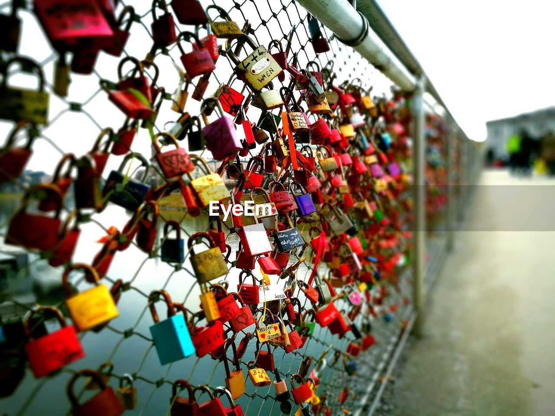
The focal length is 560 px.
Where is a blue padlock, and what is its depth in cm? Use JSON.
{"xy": [170, 330], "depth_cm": 62.8}
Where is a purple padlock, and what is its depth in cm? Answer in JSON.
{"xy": [220, 133], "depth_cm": 69.0}
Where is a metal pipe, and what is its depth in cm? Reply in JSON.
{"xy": [419, 203], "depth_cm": 204.2}
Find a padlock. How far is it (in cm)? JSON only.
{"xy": [51, 344], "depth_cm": 53.4}
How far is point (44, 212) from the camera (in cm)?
54.9
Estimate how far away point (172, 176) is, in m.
0.644
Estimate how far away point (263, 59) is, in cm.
78.3
